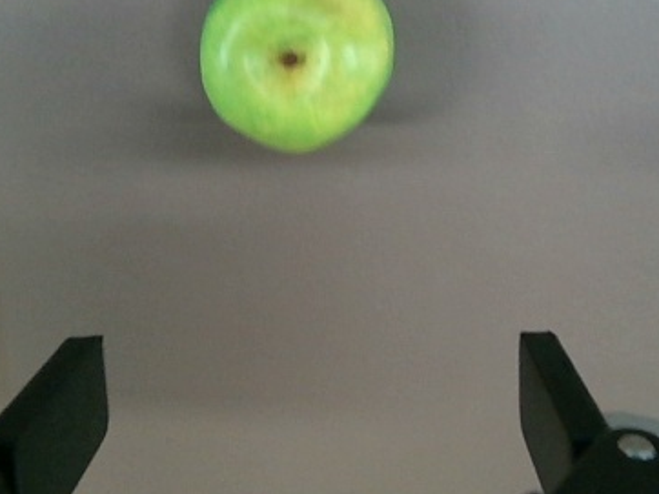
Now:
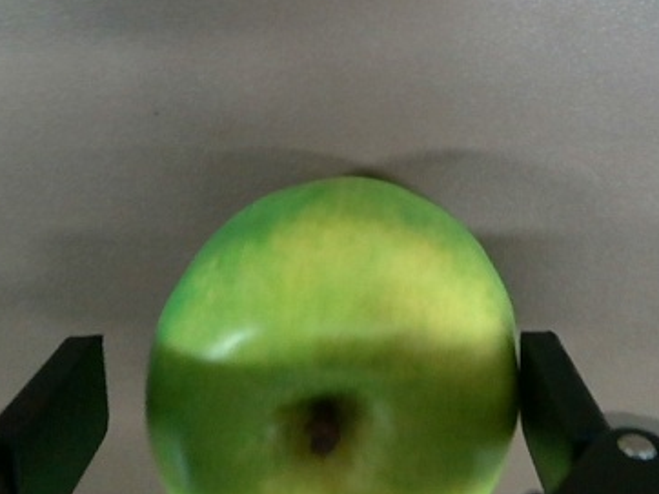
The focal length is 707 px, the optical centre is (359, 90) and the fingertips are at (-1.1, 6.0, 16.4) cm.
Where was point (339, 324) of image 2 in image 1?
[299, 2]
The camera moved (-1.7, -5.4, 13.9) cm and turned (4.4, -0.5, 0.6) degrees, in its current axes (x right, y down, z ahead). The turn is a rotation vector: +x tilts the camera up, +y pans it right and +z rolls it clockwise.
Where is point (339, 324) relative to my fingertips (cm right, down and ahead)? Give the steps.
Match in image 1: (299, 2)
Lens distortion: small
With the camera's turn undone = (299, 2) rotated by (-4.4, 0.5, -0.6) degrees = (305, 57)
Parallax in y = 57 − 324 = -267 px
Pixels from centre = 57 − 90 = -33 px
Depth = (focal length × move down − pixels from centre × move ahead) ÷ parallax = (707 × (-5.4) − (-33) × 13.9) ÷ (-267) = (-3817.8 − (-458.7)) ÷ (-267) = -3359.1 ÷ (-267) = 12.6 cm
Right of the camera = (x − centre x) × depth ÷ focal length = (339 − 359) × 12.6 ÷ 707 = -0.4 cm
Down from the camera = (y − centre y) × depth ÷ focal length = (324 − 90) × 12.6 ÷ 707 = 4.2 cm
From the fingertips = (right, down, depth) − fingertips = (-0.4, 4.2, 12.6) − (-1.1, 6.0, 16.4) = (0.7, -1.8, -3.8) cm
Between the fingers? no
